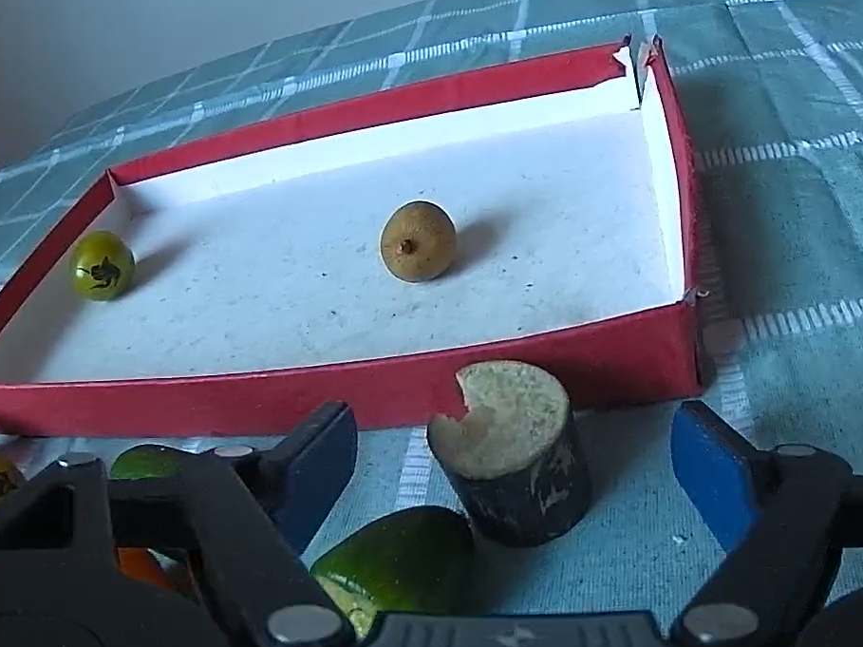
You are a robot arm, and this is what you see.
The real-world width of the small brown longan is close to 28 millimeters.
